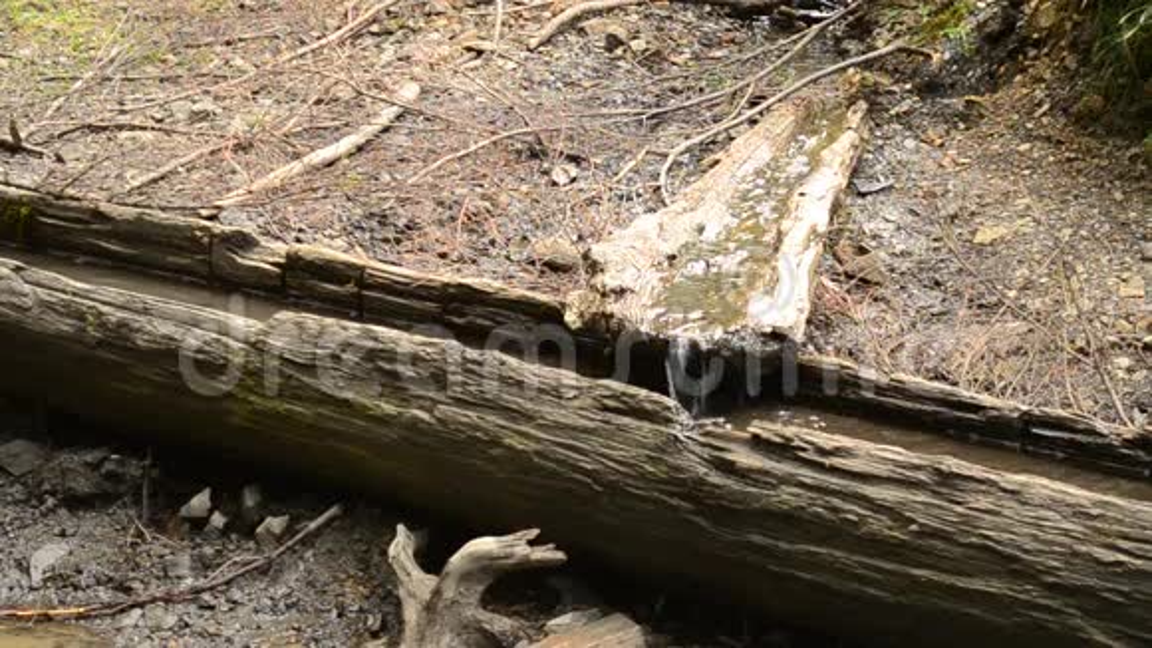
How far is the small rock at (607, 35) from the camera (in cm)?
566.0
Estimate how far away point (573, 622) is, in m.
3.033
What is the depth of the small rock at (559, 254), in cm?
396.5
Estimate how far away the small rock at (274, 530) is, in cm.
353.9
